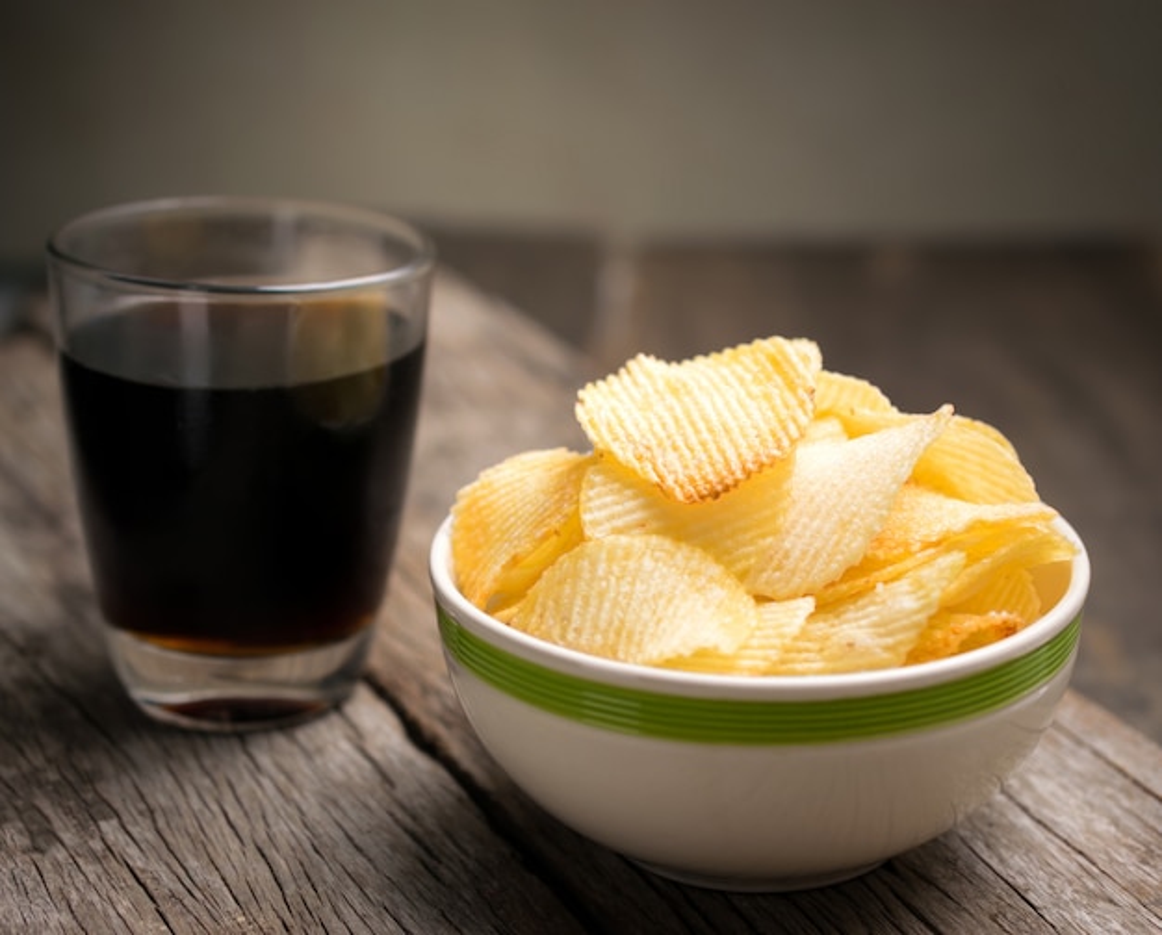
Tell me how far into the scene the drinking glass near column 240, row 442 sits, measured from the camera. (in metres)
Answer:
Depth: 0.529 metres.
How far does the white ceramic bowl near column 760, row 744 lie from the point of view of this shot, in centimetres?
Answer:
43.9 centimetres, roughly.
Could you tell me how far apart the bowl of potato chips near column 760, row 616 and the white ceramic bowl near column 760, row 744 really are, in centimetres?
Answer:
Roughly 2.5 centimetres.
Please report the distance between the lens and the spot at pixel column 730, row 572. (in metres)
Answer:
It's roughly 0.455 metres from the lens.
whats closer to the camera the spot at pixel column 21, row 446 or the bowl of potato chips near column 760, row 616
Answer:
Closer: the bowl of potato chips near column 760, row 616
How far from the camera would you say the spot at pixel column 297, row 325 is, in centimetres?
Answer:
Around 53.2 centimetres.
